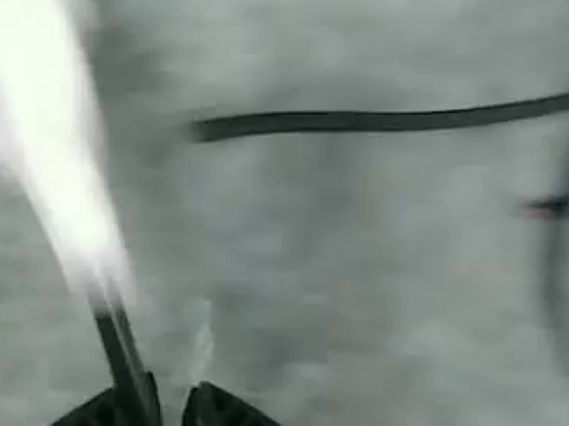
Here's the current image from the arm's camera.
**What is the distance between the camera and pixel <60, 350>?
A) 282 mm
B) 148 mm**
B

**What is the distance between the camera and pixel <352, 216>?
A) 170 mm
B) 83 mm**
A

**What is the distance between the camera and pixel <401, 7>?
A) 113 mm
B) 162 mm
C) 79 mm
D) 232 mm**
B

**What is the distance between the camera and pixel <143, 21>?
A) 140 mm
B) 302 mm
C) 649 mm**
A

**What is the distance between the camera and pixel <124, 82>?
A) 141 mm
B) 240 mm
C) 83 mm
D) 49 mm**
A

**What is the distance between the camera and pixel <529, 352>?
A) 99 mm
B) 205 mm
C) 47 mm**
B

